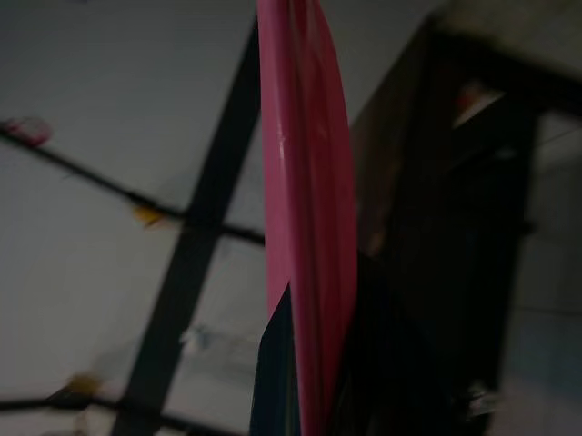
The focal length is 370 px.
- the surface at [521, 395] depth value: 916 millimetres
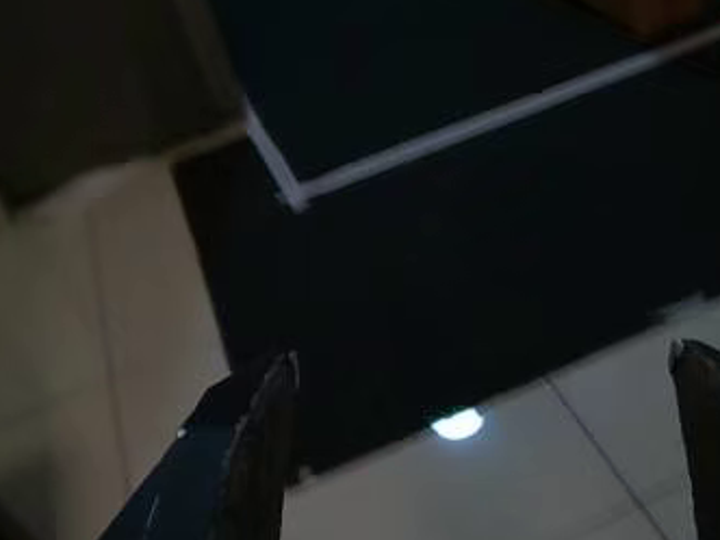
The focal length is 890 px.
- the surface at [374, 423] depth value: 1065 millimetres
